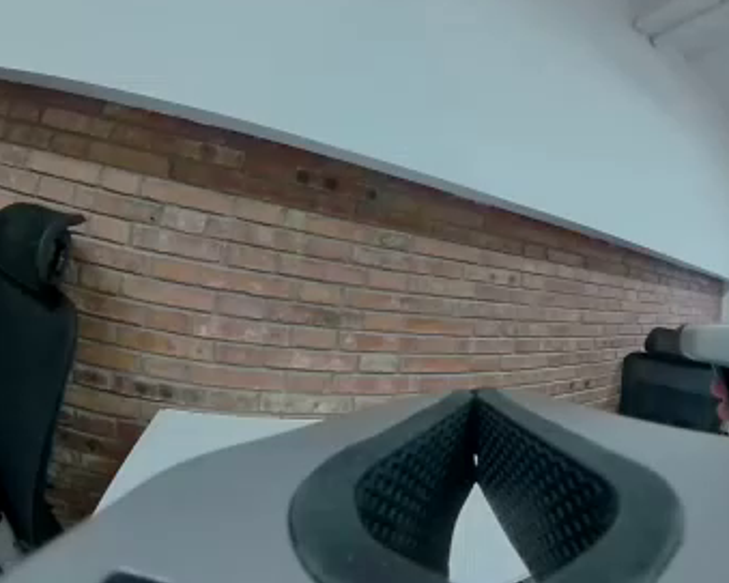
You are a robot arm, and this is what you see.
real distance the brick wall at (263, 300) to pixel (605, 467) (mm):
857
the brick wall at (263, 300) distance to camera (mm):
856
est. distance pixel (551, 381) to pixel (323, 188) (mm):
1086
which farther pixel (605, 467) or pixel (315, 22):
pixel (315, 22)
measured depth of pixel (330, 297) (mm):
896
